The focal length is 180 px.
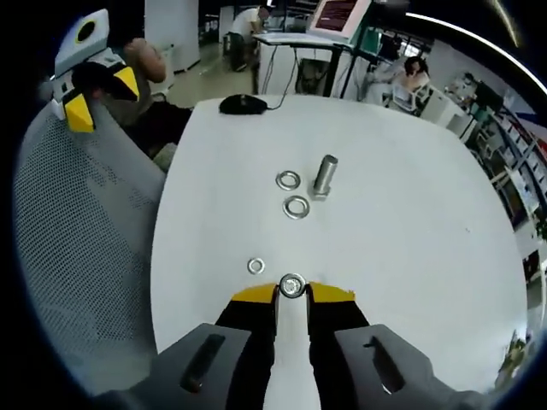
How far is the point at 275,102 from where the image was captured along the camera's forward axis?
41.6cm

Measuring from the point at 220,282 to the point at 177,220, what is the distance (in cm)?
10.5

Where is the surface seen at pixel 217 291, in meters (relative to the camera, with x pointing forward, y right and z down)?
(0.173, -0.077, 0.098)

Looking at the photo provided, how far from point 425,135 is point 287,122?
49.9cm

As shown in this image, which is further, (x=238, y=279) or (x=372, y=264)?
(x=372, y=264)

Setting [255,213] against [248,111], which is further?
[248,111]

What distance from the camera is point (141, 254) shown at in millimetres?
189

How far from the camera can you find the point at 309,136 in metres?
0.342

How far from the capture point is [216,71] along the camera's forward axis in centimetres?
267.8

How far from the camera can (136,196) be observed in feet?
0.647

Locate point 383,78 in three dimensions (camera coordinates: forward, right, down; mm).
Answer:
(1495, 1120, -1459)

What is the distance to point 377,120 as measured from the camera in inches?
17.23

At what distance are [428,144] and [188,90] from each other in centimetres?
313.5

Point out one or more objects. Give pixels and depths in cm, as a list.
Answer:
- white table [410,256]: 21.8 cm
- thick bolt [325,175]: 22.2 cm
- small washer [255,266]: 19.6 cm
- black mouse [242,103]: 35.2 cm

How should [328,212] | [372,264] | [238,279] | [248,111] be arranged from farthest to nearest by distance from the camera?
[248,111] → [328,212] → [372,264] → [238,279]

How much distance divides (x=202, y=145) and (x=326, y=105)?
0.344 m

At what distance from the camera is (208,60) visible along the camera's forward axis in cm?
297.8

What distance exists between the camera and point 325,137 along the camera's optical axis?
345mm
